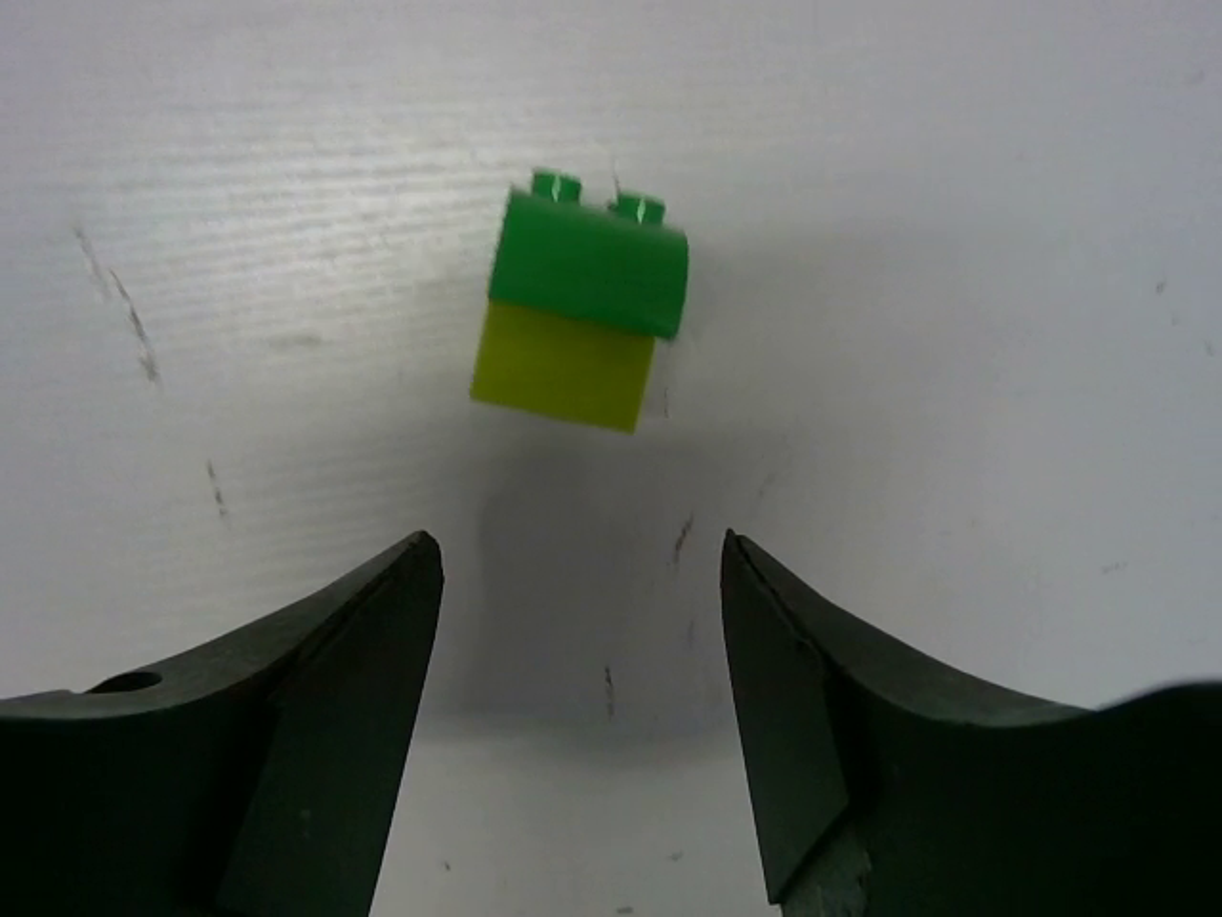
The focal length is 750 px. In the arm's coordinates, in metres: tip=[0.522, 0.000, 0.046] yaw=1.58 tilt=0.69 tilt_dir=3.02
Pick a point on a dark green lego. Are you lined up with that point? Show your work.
Dark green lego: at (608, 266)
Where the gripper would land if lowered straight down: (571, 514)
Offset right in the picture ≈ 0.004 m
Offset up in the picture ≈ 0.055 m
Picture right, in the arm's axes = (cos(yaw), sin(yaw)) = (cos(1.58), sin(1.58)) = (-0.009, 1.000)
Picture up, in the arm's axes = (-sin(yaw), cos(yaw)) = (-1.000, -0.009)
Move = offset right · picture right + offset up · picture up = 0.004 · (-0.009, 1.000) + 0.055 · (-1.000, -0.009) = (-0.055, 0.004) m
Target = tip + move = (0.522, 0.000) + (-0.055, 0.004) = (0.467, 0.004) m
Distance to move = √((-0.055)² + 0.004²) = 0.055 m
Lined up (within 0.02 m)? 0.055 ≥ 0.02, so no
